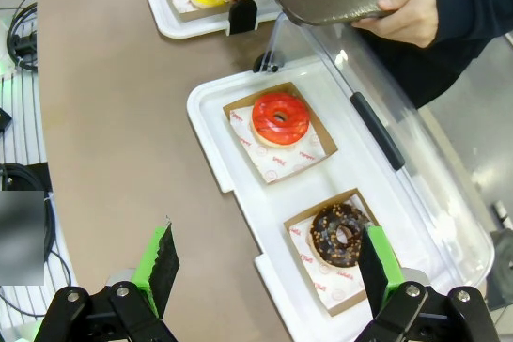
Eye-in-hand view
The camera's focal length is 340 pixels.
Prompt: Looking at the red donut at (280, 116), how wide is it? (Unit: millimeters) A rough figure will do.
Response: approximately 88 millimetres

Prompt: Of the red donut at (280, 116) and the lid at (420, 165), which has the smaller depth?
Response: the lid

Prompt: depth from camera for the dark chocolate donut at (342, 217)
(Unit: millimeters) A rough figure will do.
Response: approximately 456 millimetres

